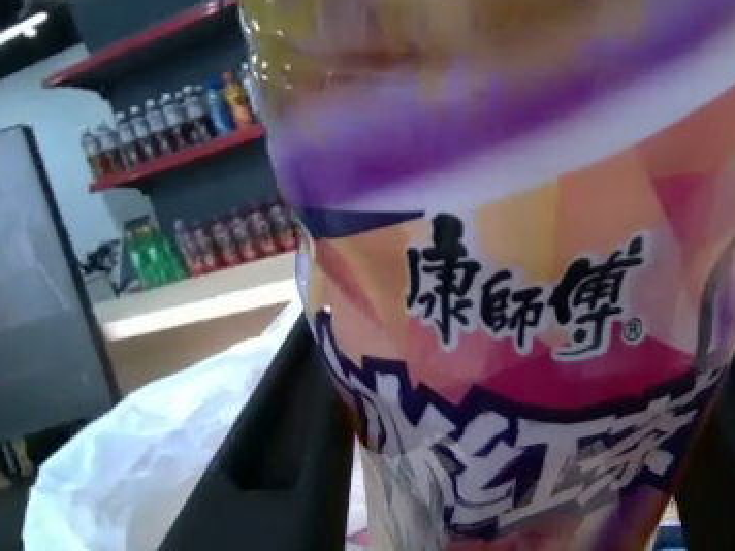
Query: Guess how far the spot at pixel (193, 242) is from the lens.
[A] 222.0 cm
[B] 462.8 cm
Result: [A] 222.0 cm
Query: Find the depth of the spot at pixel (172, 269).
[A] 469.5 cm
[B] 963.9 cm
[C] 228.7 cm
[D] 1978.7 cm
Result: [C] 228.7 cm
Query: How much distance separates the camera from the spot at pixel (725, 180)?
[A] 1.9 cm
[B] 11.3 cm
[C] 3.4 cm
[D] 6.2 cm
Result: [D] 6.2 cm
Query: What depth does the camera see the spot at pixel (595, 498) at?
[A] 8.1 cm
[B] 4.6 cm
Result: [A] 8.1 cm
